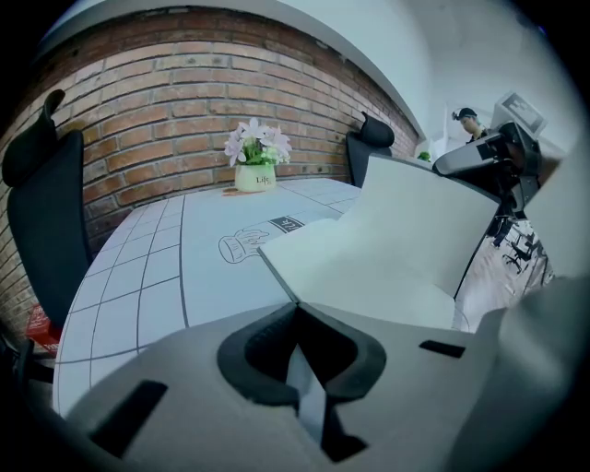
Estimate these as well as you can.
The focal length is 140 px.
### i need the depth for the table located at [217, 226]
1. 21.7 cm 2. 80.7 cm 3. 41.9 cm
1

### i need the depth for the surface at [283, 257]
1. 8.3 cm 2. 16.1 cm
2

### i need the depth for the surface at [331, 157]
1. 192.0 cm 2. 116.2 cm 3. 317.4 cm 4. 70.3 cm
4

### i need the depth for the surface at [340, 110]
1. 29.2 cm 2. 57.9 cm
2

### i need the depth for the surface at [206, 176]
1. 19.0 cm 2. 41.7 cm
2

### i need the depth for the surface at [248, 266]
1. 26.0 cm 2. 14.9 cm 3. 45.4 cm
2

